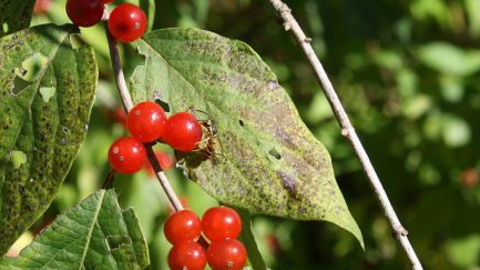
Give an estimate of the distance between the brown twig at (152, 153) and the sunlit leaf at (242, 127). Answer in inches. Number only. 0.7
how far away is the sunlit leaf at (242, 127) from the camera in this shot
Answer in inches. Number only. 7.9
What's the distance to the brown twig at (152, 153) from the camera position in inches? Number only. 8.0
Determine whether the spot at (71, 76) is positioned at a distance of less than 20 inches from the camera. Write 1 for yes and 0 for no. 1
